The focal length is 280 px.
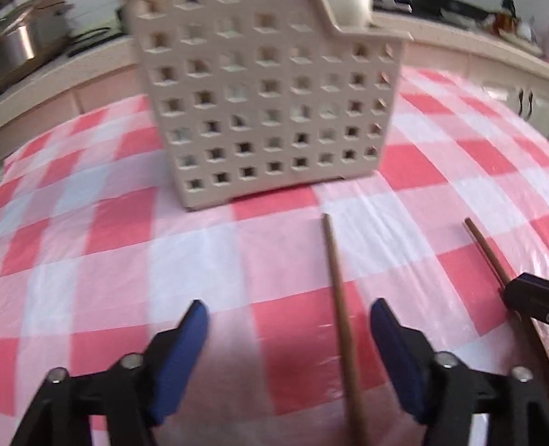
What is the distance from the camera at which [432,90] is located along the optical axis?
338 millimetres

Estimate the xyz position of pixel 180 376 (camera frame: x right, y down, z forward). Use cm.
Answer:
(-3.1, 4.9, 7.8)

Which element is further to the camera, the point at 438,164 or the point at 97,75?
the point at 97,75

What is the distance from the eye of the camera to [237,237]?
17.1cm

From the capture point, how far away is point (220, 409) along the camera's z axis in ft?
0.344

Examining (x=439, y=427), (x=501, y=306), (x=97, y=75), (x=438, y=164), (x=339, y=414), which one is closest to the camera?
(x=439, y=427)

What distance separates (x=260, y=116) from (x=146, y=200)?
11.0 centimetres

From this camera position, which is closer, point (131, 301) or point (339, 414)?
point (339, 414)

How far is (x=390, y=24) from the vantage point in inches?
13.45

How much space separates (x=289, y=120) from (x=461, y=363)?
0.142 meters

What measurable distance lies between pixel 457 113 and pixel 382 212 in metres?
0.237

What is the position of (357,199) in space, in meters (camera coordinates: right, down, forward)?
(0.056, -0.016, 0.187)

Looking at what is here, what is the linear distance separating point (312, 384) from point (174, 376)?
0.214 feet

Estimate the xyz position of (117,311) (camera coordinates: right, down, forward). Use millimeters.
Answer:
(-91, 50, 139)

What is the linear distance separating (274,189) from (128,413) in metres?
0.165

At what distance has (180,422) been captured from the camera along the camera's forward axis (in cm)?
10.0

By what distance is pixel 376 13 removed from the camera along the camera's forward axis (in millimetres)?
343

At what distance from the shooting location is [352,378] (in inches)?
4.35

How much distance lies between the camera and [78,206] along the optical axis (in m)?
0.205

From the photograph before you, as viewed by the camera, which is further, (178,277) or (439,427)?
(178,277)

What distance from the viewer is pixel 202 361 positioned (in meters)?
0.121

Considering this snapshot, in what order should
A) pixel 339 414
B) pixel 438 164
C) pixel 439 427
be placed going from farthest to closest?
pixel 438 164 → pixel 339 414 → pixel 439 427

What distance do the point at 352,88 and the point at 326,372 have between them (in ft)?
0.488
